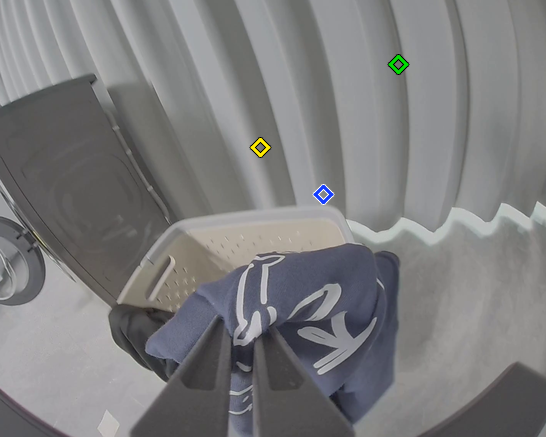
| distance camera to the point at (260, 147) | 58cm |
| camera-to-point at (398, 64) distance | 39cm |
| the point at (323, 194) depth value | 64cm |
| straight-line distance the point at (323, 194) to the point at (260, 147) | 25cm |
